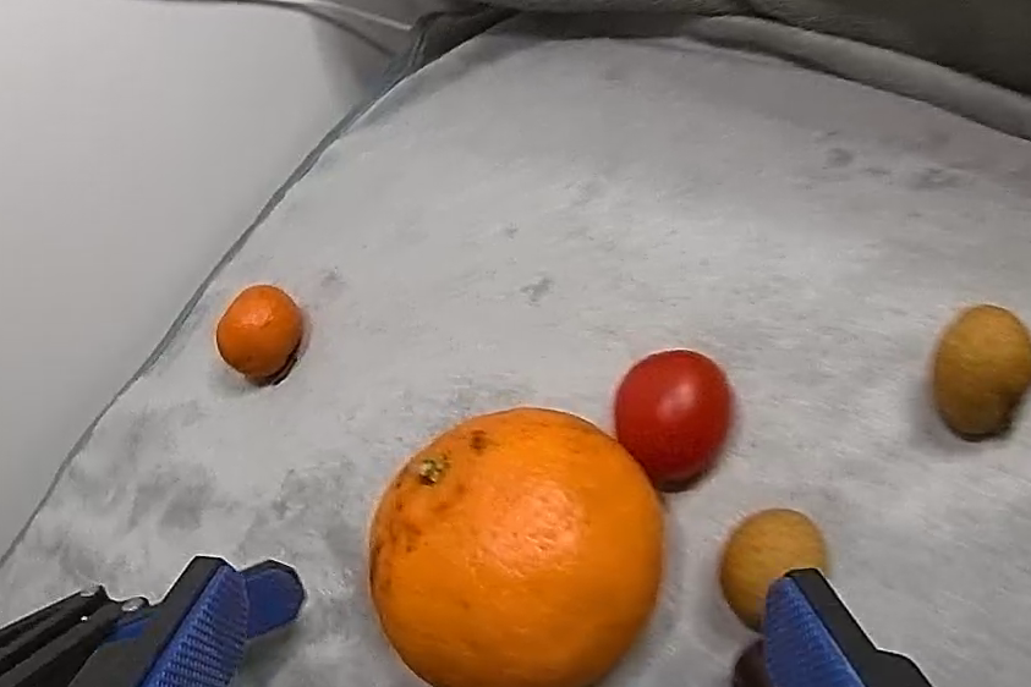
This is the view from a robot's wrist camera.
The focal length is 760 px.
Asked to hand over the right-hand one of the two as seen in the picture, which would you give, the red tomato @ 673,415 or the small mandarin @ 259,331?
The red tomato
Which side edge of the image, right or left, would the red tomato @ 673,415 reach if pushed sideways along the longest route out?
Left
The arm must reach the large orange @ 517,554, starting from the small mandarin @ 259,331; which direction across the image is that, right or left?
Right
If a background remover erased everything farther away than the nearer of the large orange @ 517,554 and the small mandarin @ 259,331, would the large orange @ 517,554 survive?
Yes
If each had a box made to fit it snugly and you swapped their boxes, which would rattle around loosely, the large orange @ 517,554 or the small mandarin @ 259,331?
The small mandarin
Judging sizes from this photo as if everything were the same distance away, would you underestimate or overestimate the size of the small mandarin @ 259,331 relative to the large orange @ 517,554?
Underestimate
